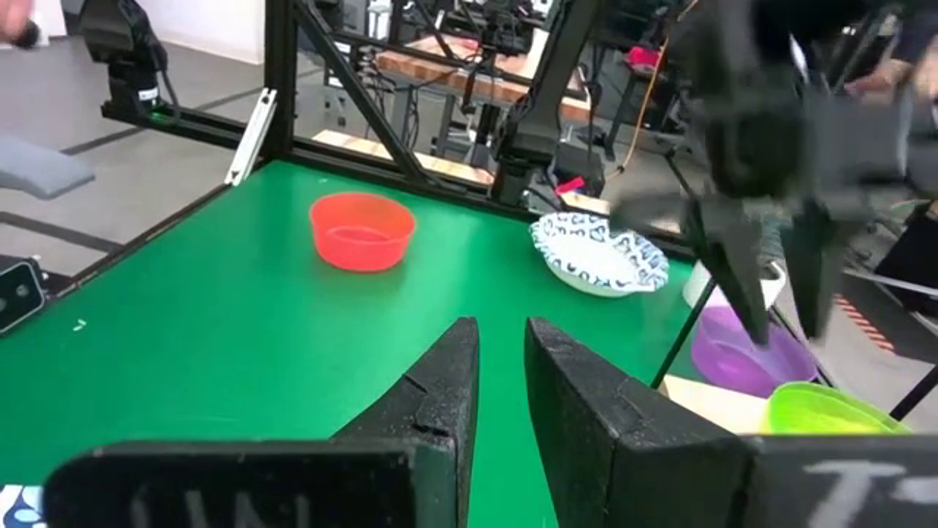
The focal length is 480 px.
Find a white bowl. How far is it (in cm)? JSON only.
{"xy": [610, 264], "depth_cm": 59.0}
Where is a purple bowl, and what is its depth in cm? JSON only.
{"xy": [748, 368], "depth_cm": 48.5}
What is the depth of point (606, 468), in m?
0.065
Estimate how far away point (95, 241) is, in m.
1.626
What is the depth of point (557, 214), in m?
0.626
